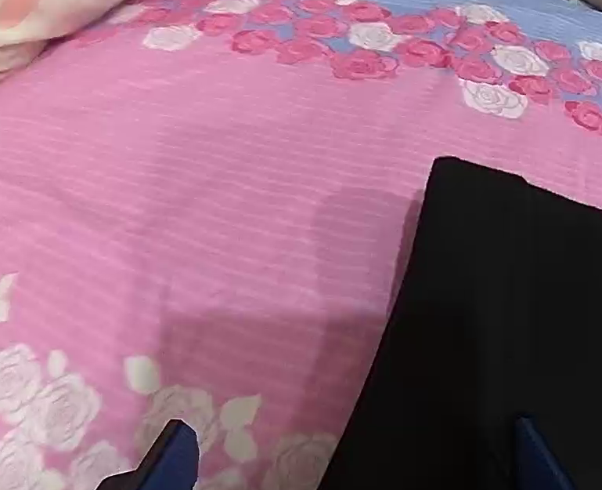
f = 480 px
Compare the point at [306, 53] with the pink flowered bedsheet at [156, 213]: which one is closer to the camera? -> Checking the point at [306, 53] against the pink flowered bedsheet at [156, 213], the one with less depth is the pink flowered bedsheet at [156, 213].
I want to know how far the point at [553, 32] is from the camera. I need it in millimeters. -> The point at [553, 32] is at a depth of 272 mm.
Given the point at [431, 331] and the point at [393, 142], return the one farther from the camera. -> Looking at the point at [431, 331] and the point at [393, 142], the one further back is the point at [393, 142].
